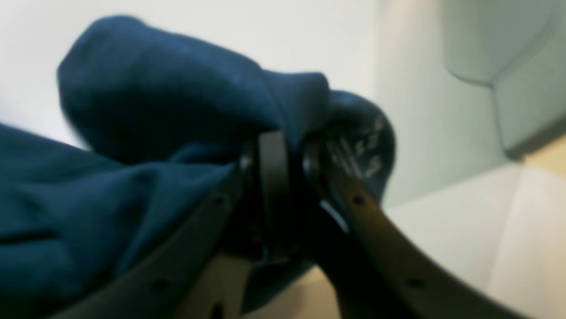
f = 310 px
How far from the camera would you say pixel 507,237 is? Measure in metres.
0.295
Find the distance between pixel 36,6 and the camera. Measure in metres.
0.352
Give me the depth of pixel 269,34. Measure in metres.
0.383
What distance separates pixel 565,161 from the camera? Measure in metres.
0.348
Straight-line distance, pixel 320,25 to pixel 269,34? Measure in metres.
0.070
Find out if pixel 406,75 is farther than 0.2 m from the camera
yep
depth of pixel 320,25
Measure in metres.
0.403
